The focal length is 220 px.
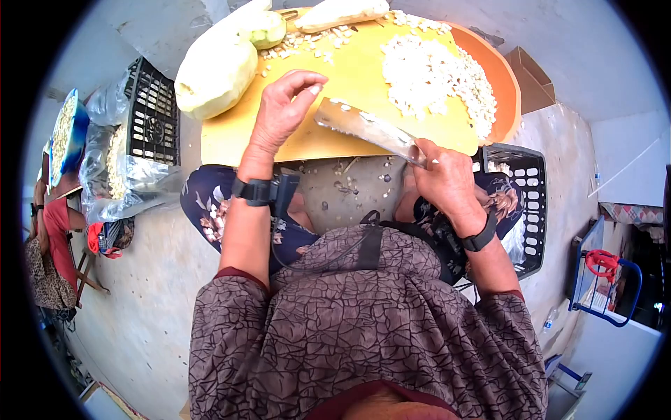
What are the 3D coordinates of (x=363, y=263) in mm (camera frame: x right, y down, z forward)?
(15, 74, 316)

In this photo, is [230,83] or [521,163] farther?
[521,163]

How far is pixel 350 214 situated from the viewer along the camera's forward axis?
70.1 cm

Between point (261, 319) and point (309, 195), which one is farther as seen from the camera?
point (309, 195)

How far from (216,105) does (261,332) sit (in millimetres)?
331

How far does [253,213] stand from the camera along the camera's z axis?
0.866 feet

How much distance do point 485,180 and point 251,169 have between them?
39.3 centimetres

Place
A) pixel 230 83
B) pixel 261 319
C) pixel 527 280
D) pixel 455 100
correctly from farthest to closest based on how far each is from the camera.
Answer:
pixel 527 280, pixel 455 100, pixel 230 83, pixel 261 319

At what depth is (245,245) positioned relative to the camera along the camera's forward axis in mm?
260

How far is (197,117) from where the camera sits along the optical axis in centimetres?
26.8

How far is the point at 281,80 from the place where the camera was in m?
0.221

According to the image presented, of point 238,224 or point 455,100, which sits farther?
point 455,100

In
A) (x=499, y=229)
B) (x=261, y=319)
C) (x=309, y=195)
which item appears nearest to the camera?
(x=261, y=319)

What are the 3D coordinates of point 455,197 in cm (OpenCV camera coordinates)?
(13.0, -2.2, 25.3)

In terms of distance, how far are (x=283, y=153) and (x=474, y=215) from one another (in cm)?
32.5

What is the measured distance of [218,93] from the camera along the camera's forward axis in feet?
0.784

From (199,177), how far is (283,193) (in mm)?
142

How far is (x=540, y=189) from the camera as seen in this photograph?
23.20 inches

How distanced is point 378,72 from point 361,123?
0.555ft

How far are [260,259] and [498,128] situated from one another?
920mm

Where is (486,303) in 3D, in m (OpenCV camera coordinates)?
(0.194, 0.131, 0.251)

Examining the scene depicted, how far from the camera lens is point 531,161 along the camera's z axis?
0.621m

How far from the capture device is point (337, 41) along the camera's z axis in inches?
13.65
